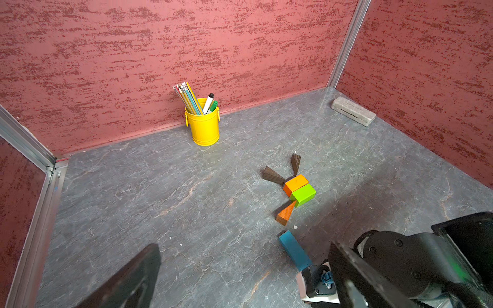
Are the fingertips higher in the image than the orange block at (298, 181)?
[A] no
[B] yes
[A] no
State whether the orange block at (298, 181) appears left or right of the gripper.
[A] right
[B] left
[A] right
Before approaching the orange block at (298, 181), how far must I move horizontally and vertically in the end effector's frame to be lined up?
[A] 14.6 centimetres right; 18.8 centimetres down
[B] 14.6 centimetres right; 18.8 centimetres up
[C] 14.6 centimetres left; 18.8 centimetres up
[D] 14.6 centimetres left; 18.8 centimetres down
[A] 14.6 centimetres right; 18.8 centimetres down
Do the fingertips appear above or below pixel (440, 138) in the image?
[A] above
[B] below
[B] below
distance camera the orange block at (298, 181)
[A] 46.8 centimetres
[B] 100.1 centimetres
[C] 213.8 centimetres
[A] 46.8 centimetres
